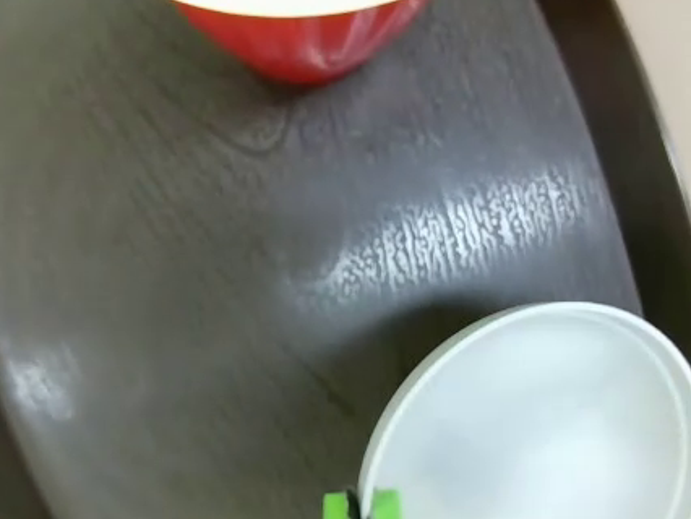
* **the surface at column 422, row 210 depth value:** 202 mm
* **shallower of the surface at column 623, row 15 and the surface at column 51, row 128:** the surface at column 51, row 128
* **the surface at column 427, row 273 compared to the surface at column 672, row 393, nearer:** the surface at column 672, row 393
